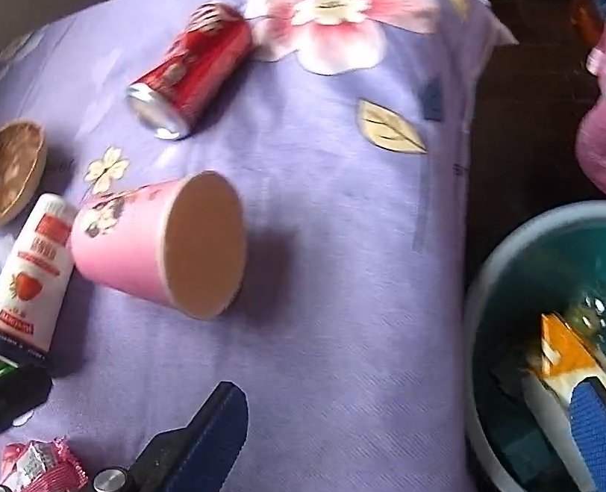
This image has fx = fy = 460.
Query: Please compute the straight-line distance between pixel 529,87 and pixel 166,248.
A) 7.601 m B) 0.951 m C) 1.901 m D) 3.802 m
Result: B)
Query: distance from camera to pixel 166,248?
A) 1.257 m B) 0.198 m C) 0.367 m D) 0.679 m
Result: B)
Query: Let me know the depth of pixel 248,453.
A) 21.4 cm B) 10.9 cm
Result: A)
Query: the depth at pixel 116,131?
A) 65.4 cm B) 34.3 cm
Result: B)
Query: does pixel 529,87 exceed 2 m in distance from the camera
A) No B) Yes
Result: A)
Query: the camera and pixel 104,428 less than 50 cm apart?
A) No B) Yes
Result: B)
